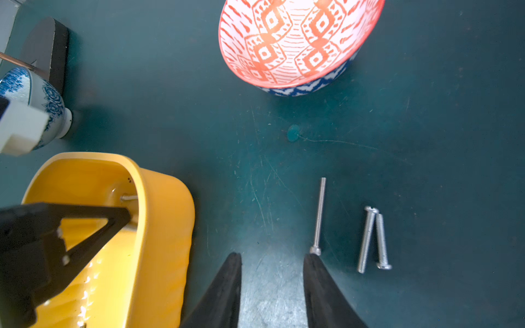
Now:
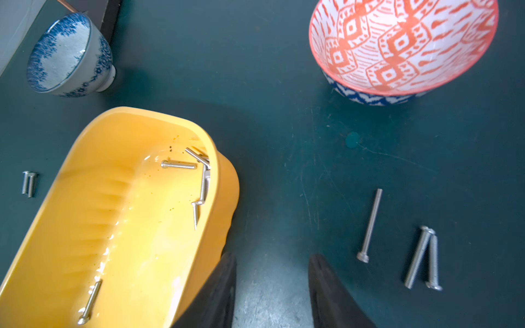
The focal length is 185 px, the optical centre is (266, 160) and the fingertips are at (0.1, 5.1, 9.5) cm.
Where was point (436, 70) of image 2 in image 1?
[353, 44]
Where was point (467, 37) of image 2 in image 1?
[368, 6]
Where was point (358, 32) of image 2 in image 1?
[280, 23]
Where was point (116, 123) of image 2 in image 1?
[59, 171]
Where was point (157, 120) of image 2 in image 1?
[93, 160]
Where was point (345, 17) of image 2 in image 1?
[262, 12]
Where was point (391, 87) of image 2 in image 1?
[318, 71]
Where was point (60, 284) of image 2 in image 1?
out of view
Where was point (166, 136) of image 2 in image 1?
[118, 170]
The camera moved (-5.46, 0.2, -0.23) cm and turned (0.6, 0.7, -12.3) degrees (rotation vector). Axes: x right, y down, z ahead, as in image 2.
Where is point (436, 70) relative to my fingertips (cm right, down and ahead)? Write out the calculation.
Match in image 1: (353, 44)
Lens distortion: small
Corrected for the turn = (353, 44) rotated by (-0.6, -0.7, 12.3) degrees = (372, 68)
Shift in x = 372 - 436 = -64 px
Pixels from centre = 372 - 266 = 106 px
Depth = (focal length × move right - pixels from centre × move ahead) / shift = (185 × (-5.46) - 106 × (-0.23)) / (-64) = (-1010.1 - (-24.38)) / (-64) = -985.72 / (-64) = 15.4 cm
Right of the camera ≈ 14.3 cm
Down from the camera ≈ -7.1 cm
Offset = (right, down, depth) - fingertips = (14.3, -7.1, 15.4) - (0.1, 5.1, 9.5) = (14.2, -12.2, 5.9) cm
Between the fingers? no
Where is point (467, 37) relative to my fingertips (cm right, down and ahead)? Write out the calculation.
Match in image 1: (368, 6)
Lens distortion: small
Corrected for the turn = (368, 6) rotated by (-0.6, -0.7, 12.3) degrees = (394, 35)
Shift in x = 394 - 467 = -73 px
Pixels from centre = 394 - 266 = 128 px
Depth = (focal length × move right - pixels from centre × move ahead) / shift = (185 × (-5.46) - 128 × (-0.23)) / (-73) = (-1010.1 - (-29.44)) / (-73) = -980.66 / (-73) = 13.4 cm
Right of the camera ≈ 14.7 cm
Down from the camera ≈ -8.4 cm
Offset = (right, down, depth) - fingertips = (14.7, -8.4, 13.4) - (0.1, 5.1, 9.5) = (14.6, -13.5, 3.9) cm
Between the fingers? no
